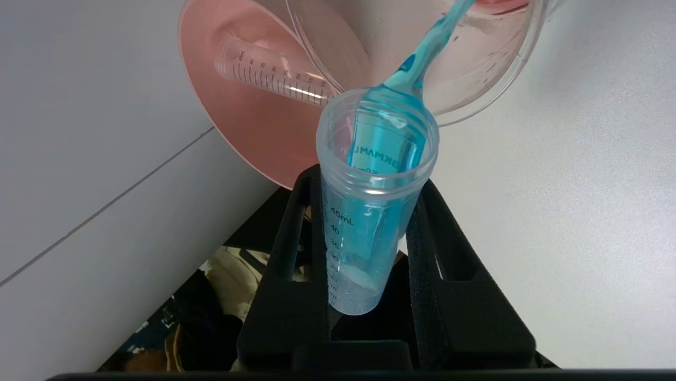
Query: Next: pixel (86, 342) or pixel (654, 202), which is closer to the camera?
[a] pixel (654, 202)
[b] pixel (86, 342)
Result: a
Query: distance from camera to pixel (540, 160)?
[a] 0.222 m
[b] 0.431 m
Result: a
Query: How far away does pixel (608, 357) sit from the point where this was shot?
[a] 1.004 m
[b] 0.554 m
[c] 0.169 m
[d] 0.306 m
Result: d
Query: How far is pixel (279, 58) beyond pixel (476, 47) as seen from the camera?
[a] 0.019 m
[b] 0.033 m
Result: b
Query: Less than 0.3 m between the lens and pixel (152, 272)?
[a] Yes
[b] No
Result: b
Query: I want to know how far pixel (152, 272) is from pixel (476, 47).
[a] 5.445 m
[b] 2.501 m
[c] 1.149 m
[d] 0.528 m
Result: d
